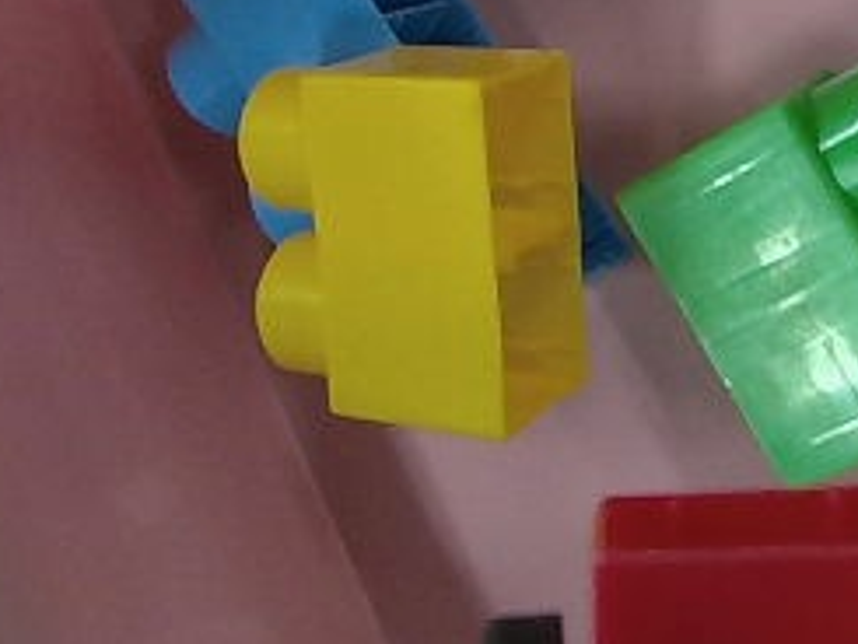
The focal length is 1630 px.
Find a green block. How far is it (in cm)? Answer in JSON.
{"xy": [856, 309], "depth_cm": 28.5}
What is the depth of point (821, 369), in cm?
29.0
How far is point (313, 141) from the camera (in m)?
0.287
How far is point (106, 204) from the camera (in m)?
0.364
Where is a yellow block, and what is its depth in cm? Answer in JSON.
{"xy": [429, 299], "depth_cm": 28.4}
